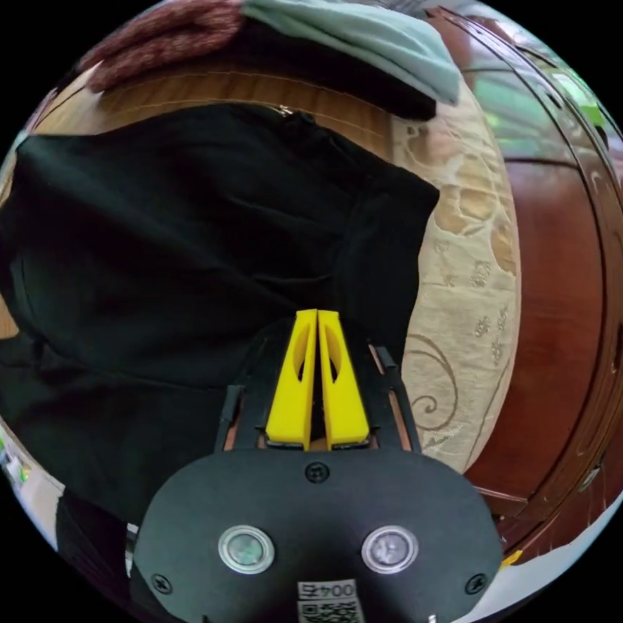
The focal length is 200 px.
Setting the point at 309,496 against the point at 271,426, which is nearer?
the point at 309,496

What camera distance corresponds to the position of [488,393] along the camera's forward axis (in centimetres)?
16.5

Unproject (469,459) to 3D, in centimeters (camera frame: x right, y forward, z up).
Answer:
(20.9, 16.2, -19.4)

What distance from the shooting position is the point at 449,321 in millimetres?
196

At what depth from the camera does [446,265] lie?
200 mm

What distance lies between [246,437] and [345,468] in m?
0.034

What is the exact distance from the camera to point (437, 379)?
197 mm

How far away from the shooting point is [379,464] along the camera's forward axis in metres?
0.042

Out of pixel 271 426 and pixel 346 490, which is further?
pixel 271 426

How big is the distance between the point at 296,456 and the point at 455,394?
0.231m

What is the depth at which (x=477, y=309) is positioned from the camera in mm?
180

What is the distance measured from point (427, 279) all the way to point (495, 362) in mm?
132

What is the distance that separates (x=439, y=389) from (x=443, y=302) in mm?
105

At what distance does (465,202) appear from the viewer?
0.614ft

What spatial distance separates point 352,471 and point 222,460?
37 millimetres

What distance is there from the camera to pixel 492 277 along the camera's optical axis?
172 mm

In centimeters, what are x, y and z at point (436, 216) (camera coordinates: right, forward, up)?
(15.6, 20.5, 12.2)

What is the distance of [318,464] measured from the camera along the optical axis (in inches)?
1.73

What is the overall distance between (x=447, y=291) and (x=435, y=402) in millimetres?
135

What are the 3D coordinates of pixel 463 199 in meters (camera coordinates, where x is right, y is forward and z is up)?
(0.195, 0.188, 0.151)
